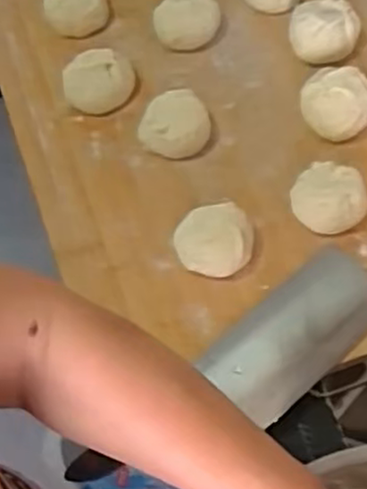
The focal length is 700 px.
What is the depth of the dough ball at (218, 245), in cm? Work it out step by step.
Edges: (172, 240), (254, 240)
True size ≈ 7.0 cm
Size in the image = 254 − 172 = 82 px
Depth = focal length × true size ÷ size in the image = 700 × 7.0 ÷ 82 = 59.8 cm
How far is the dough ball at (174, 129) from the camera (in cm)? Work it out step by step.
Edges: (137, 126), (212, 126)
True size ≈ 7.0 cm
Size in the image = 212 − 137 = 75 px
Depth = focal length × true size ÷ size in the image = 700 × 7.0 ÷ 75 = 65.3 cm
